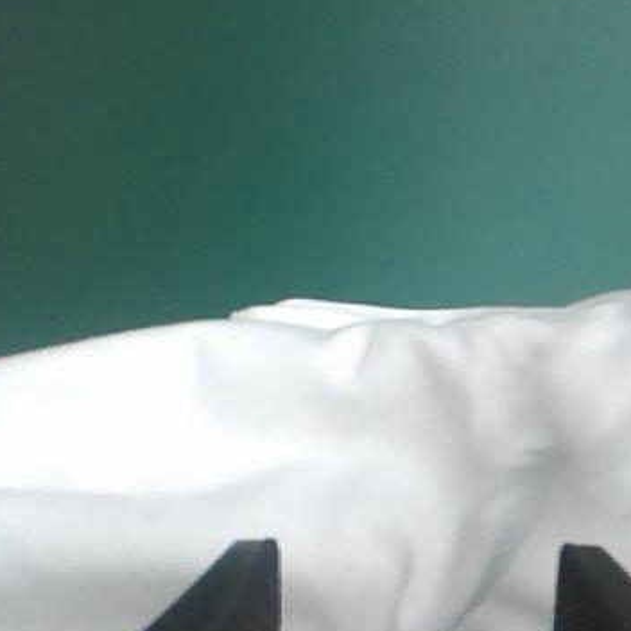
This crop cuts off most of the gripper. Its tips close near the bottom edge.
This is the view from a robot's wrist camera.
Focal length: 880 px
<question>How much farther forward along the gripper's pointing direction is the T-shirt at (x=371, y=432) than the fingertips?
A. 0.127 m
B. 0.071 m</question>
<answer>B</answer>
